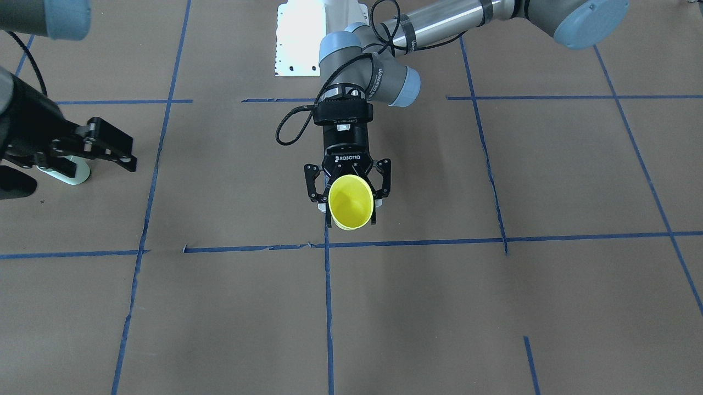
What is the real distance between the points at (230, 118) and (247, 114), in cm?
4.5
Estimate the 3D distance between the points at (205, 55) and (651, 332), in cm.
124.9
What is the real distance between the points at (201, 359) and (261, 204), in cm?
33.9
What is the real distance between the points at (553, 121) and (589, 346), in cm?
56.1
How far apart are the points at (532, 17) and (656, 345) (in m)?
0.720
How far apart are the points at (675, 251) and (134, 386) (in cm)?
117.7
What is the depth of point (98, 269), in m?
0.789
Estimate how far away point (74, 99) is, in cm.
96.4
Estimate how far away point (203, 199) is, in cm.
86.5
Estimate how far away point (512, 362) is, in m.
0.750
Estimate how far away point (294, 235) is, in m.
0.840
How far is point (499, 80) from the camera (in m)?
1.057
